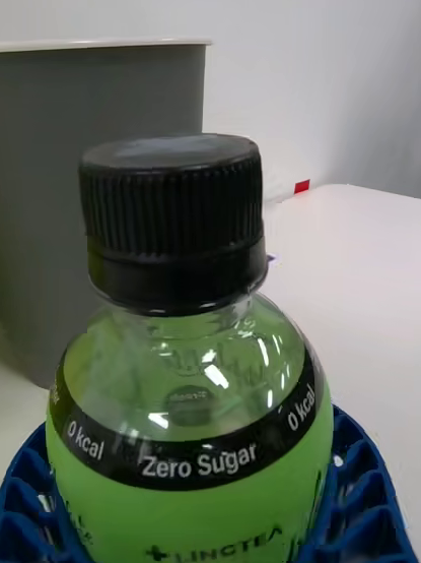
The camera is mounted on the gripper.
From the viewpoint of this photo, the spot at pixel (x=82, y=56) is 7.1in away.
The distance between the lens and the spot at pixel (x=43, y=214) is 8.6in.
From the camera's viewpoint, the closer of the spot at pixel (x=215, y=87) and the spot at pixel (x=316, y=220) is the spot at pixel (x=215, y=87).
